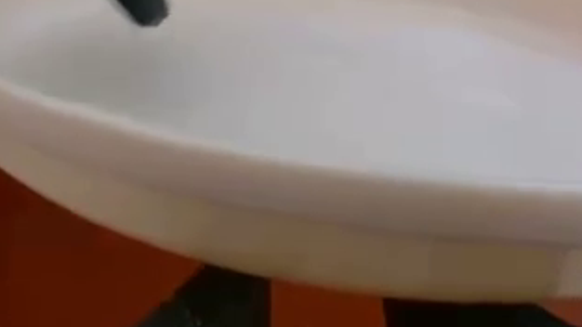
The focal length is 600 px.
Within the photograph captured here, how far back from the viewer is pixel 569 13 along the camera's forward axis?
0.176 metres

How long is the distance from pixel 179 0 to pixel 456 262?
0.435 feet

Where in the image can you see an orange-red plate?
[56, 270]

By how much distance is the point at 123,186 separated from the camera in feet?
0.212

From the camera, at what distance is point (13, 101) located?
0.065 m

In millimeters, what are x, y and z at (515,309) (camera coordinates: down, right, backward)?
(17, 27, -73)

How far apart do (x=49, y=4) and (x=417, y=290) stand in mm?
119

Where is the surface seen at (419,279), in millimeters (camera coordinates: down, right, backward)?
(12, 13, -64)

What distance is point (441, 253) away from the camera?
0.061 m

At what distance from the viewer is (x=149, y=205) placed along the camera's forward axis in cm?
6.5

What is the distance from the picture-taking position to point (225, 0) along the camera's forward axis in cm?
17.6

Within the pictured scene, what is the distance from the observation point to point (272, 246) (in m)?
0.063

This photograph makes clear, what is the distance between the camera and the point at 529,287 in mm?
65
